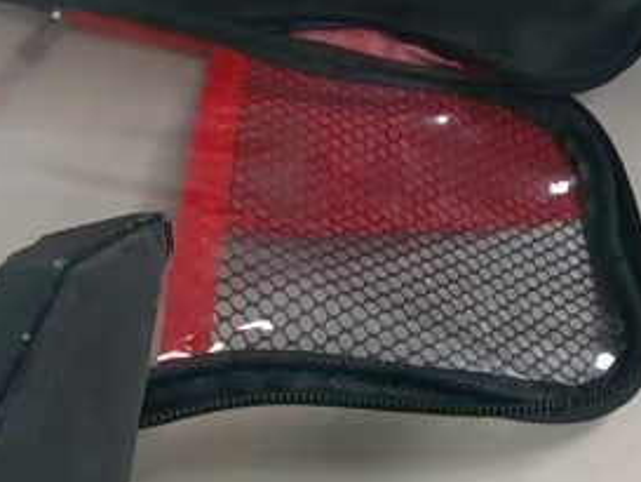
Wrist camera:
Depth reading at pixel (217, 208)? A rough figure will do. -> 0.24 m.
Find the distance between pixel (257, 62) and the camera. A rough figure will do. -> 0.27 m.
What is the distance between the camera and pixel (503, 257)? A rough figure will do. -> 0.23 m.
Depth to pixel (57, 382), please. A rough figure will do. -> 0.07 m.
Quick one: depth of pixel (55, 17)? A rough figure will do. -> 0.29 m.
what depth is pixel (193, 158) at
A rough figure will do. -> 0.25 m.
